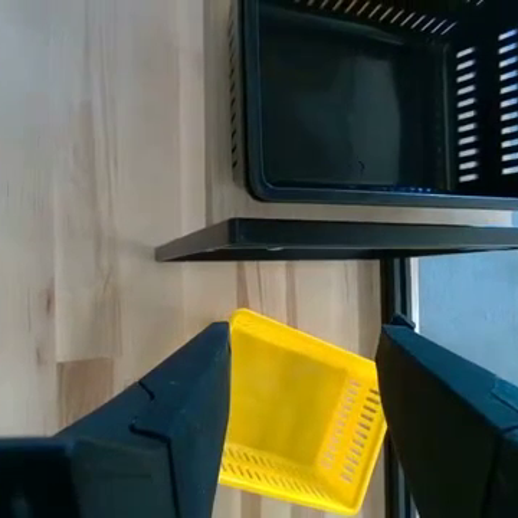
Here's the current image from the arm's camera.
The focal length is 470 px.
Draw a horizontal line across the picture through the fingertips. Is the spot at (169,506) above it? no
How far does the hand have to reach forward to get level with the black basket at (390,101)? 0.182 m
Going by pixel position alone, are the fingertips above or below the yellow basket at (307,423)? above
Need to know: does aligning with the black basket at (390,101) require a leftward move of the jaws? no
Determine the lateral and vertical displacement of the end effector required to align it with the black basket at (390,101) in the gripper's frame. right: 0.060 m; up: 0.047 m
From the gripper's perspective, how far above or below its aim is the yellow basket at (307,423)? down: 0.213 m
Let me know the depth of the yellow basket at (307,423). 0.393 m
